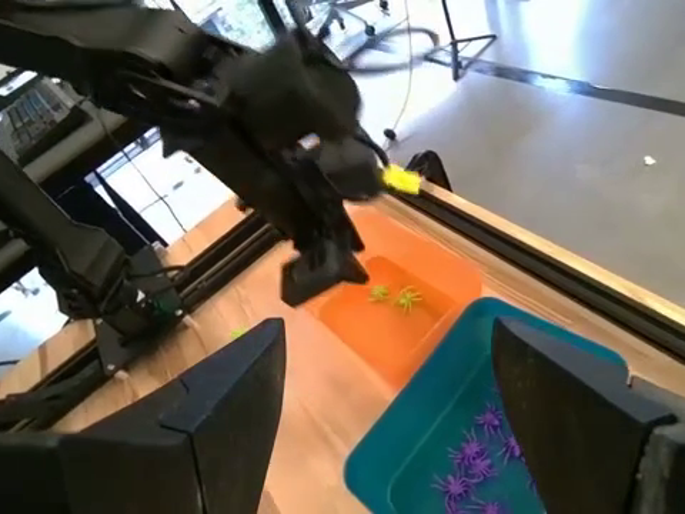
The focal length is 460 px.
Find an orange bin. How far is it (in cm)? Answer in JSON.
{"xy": [391, 336], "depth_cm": 47.3}
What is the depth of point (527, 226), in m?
1.604
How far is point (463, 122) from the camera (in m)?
2.162
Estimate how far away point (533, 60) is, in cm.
227.2
